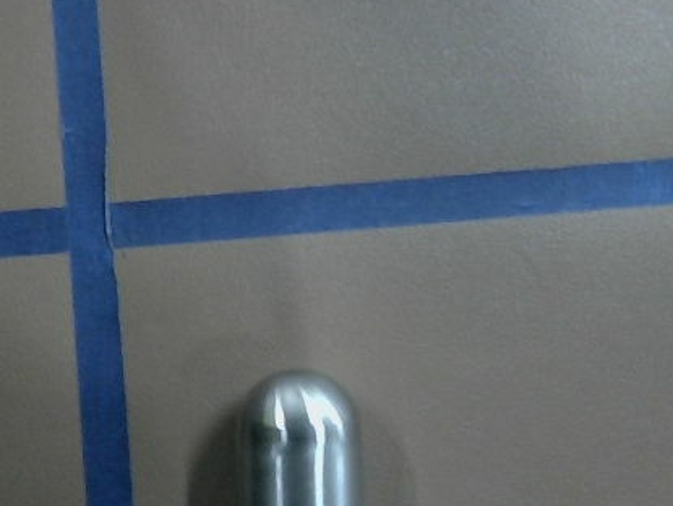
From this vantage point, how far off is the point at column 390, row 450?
16.1 cm
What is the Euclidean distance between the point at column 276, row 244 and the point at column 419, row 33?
5.5 cm
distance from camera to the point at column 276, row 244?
16.0 cm
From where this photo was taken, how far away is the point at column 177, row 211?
15.9 cm
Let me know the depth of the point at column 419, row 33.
16.3 cm
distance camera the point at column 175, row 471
15.8 cm
